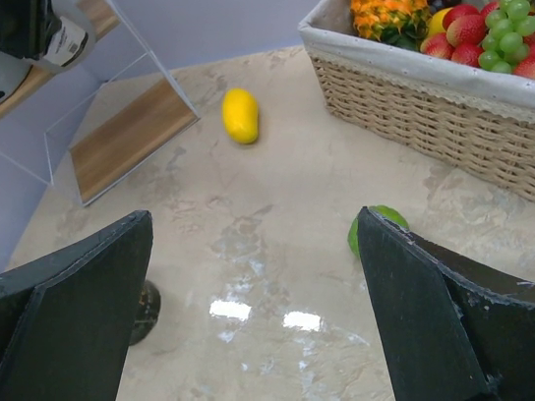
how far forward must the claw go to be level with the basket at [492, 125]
0.216 meters
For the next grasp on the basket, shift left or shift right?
Right
